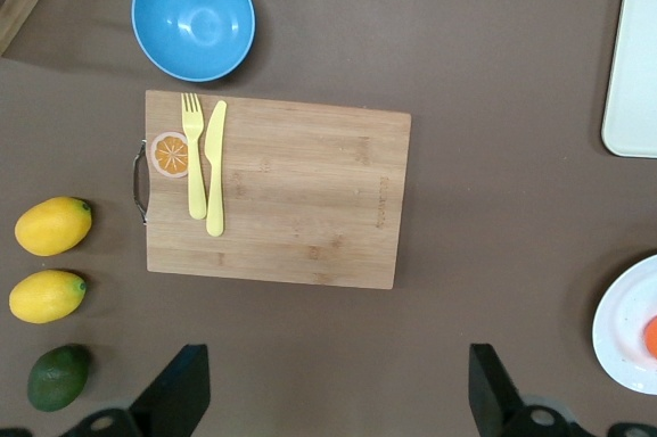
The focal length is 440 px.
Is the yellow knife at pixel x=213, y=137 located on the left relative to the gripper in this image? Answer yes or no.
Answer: Yes.
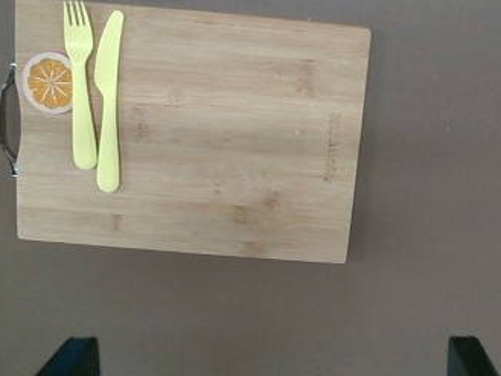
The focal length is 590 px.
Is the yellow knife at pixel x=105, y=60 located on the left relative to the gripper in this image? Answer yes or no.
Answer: Yes.
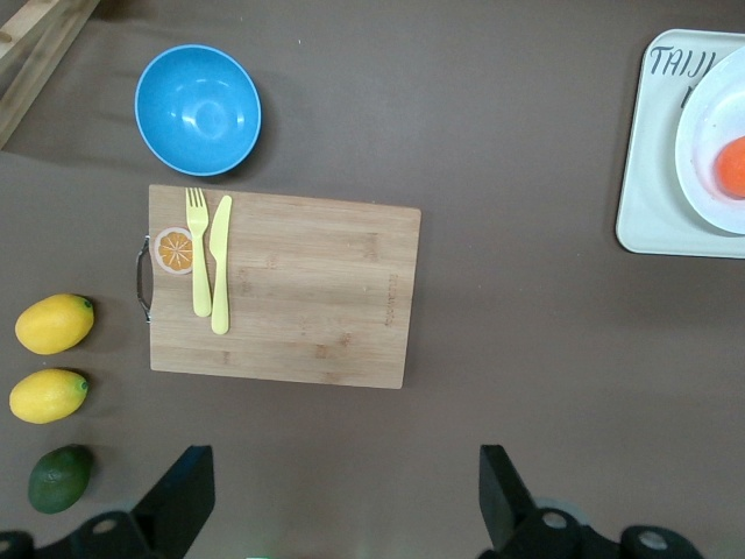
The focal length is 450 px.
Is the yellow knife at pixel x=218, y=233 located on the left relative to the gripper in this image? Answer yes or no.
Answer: Yes.
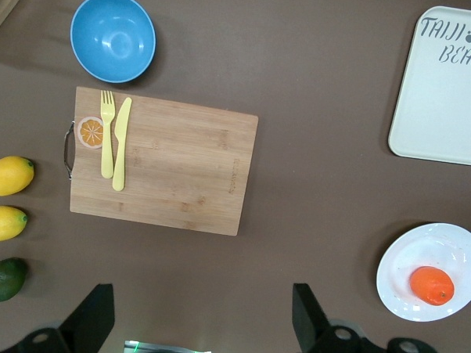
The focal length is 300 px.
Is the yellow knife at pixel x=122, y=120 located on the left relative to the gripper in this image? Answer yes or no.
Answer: Yes.
